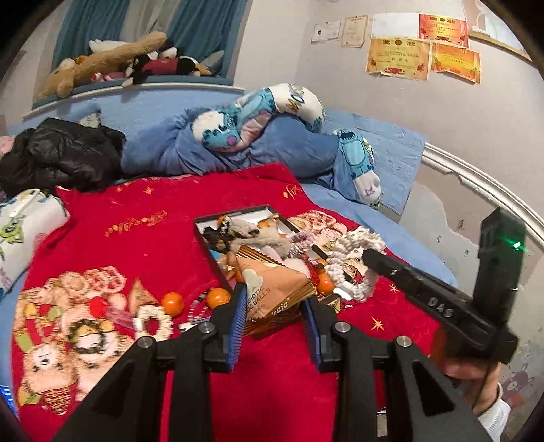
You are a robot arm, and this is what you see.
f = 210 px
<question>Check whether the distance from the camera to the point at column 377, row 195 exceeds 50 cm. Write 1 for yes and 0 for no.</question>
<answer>1</answer>
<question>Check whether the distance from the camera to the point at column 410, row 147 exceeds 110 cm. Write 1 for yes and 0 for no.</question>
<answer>0</answer>
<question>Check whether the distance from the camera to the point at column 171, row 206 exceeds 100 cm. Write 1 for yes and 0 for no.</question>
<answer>0</answer>
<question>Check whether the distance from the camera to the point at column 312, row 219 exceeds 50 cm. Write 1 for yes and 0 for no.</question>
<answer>1</answer>
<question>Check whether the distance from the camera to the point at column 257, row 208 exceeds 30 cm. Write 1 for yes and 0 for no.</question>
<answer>1</answer>
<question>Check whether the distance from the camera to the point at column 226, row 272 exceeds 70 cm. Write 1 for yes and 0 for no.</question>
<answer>0</answer>
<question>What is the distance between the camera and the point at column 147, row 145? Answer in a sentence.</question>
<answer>It's about 65.7 cm away.</answer>
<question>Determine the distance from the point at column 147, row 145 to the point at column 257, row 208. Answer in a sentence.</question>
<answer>That's roughly 53.9 cm.</answer>
